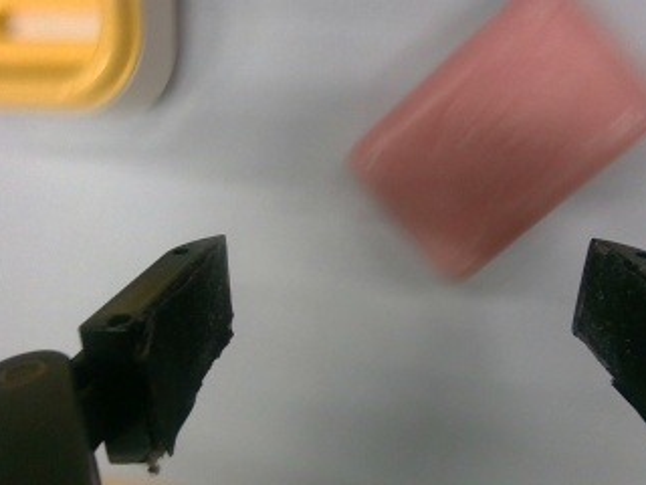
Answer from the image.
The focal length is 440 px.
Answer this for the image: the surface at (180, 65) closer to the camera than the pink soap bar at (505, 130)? No.
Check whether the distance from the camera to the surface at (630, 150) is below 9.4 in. Yes.
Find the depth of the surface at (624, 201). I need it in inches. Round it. 5 in.
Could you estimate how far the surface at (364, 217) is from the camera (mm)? 156 mm.
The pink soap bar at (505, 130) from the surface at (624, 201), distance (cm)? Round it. 6 cm.
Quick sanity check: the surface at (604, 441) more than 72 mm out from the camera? Yes.
